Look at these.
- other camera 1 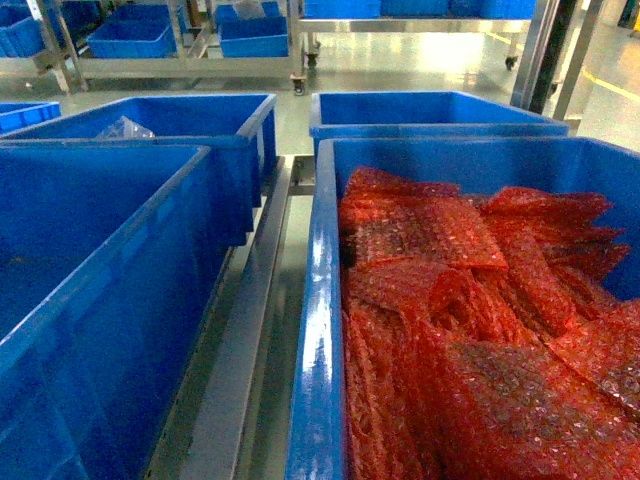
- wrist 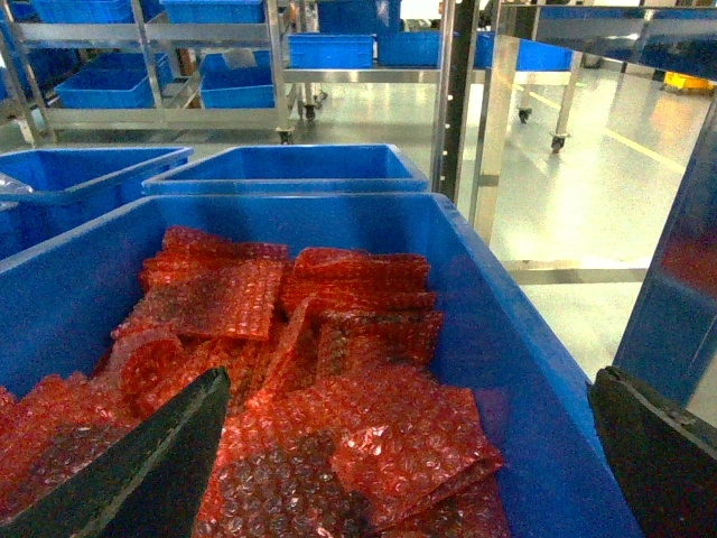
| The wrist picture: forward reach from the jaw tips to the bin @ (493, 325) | 14.1 cm |
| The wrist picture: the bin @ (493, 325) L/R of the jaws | right |
